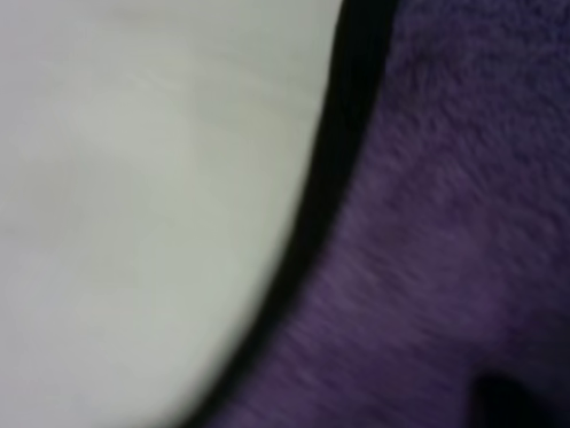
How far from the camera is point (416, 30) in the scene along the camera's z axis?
0.396 feet

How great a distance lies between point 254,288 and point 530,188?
0.186 feet

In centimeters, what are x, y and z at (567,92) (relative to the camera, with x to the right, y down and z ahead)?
(4.6, -2.0, 11.4)

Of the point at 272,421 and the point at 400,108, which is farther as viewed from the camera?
the point at 272,421

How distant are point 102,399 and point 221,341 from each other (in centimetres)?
3.5

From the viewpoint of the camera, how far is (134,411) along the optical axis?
157 mm

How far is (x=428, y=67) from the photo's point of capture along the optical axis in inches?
4.74

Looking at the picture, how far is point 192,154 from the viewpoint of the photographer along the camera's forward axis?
0.138 m

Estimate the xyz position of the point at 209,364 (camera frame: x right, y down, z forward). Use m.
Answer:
(-0.016, 0.032, 0.148)

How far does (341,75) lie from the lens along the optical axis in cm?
12.5

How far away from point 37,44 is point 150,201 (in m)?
0.038

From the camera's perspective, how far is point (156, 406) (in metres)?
0.155

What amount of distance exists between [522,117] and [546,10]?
0.056 feet

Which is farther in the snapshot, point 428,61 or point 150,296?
point 150,296

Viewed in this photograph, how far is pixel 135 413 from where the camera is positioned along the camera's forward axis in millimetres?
157

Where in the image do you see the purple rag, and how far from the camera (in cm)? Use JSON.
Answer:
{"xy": [485, 218], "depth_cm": 12.1}

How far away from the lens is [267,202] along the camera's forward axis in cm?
13.6

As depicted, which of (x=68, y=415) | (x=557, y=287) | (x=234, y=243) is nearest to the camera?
(x=557, y=287)
